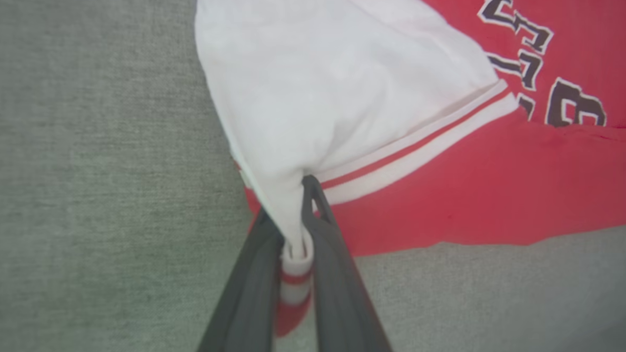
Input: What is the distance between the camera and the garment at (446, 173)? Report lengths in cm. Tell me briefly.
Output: Seen from the camera, the garment at (446, 173) lies at a depth of 13.5 centimeters.
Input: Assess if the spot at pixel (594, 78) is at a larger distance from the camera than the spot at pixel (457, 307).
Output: yes
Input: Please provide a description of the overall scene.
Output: A dark gripper is pinching fabric that is white on one side and red on the other, with striped trim and dark lettering outlined in white. The fabric is partly folded over and lies on a plain grey-green textured surface.
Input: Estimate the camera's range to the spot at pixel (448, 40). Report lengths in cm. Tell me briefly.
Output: Seen from the camera, the spot at pixel (448, 40) lies at a depth of 12.7 centimeters.
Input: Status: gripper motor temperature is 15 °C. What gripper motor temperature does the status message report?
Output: 15 °C
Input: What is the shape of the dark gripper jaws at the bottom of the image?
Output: The jaws are long and narrow, and they taper toward their tips.
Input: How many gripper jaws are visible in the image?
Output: Two gripper jaws are visible.
